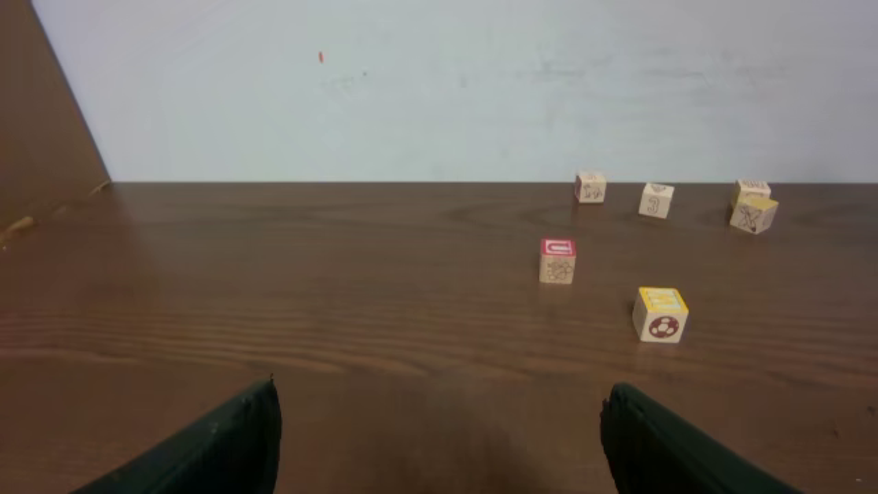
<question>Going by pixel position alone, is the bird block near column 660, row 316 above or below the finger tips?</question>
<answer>above</answer>
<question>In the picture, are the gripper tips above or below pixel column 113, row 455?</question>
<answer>above</answer>
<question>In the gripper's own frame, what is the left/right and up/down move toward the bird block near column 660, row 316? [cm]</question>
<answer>15.8 right and 11.5 down</answer>
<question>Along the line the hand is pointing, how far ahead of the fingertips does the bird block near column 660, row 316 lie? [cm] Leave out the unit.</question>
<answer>19.8</answer>
